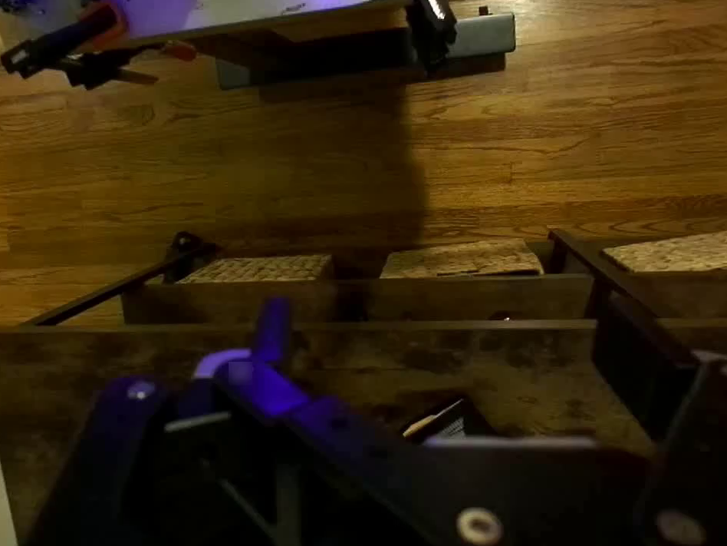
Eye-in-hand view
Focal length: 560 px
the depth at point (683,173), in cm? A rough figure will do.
132 cm.

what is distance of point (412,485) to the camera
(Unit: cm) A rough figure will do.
It's roughly 8 cm from the lens.

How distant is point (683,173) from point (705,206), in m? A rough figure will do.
roughly 0.09 m

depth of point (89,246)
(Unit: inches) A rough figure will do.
Roughly 61 in.

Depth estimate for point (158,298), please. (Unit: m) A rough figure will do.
The depth is 1.08 m.

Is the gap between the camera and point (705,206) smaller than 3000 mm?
Yes

